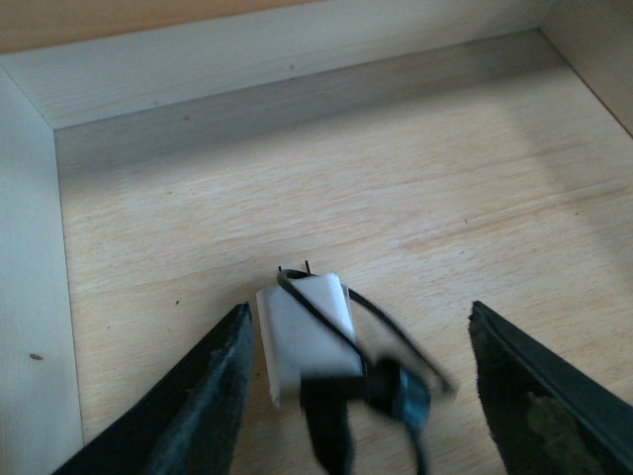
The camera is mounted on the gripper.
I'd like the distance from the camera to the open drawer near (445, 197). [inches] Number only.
9.3
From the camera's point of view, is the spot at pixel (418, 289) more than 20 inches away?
no
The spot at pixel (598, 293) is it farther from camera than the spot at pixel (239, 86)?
no
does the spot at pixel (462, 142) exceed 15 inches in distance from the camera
no
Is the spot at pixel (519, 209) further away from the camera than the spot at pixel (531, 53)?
no
